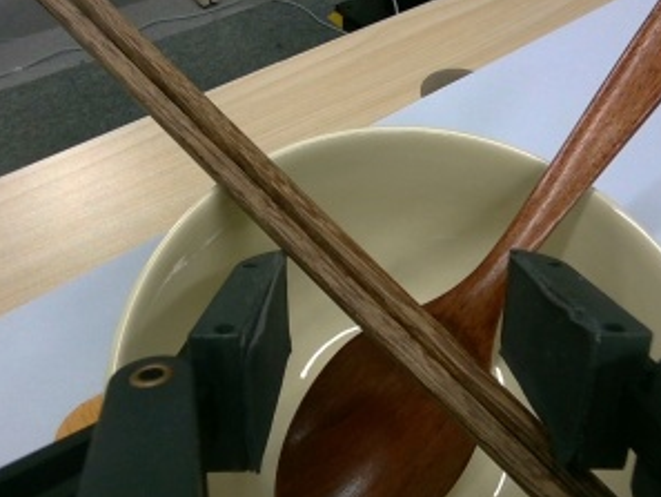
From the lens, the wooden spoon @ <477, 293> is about 11.4 cm away.
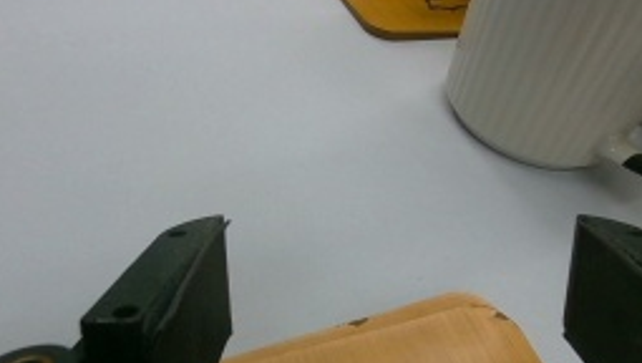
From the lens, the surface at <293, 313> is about 16.3 cm away.
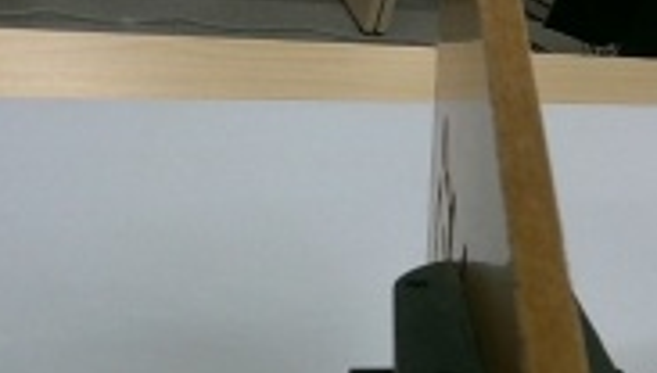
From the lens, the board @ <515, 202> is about 7.4 cm away.
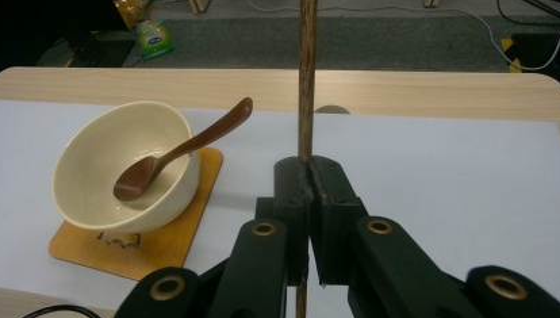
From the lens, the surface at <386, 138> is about 29.6 cm away.
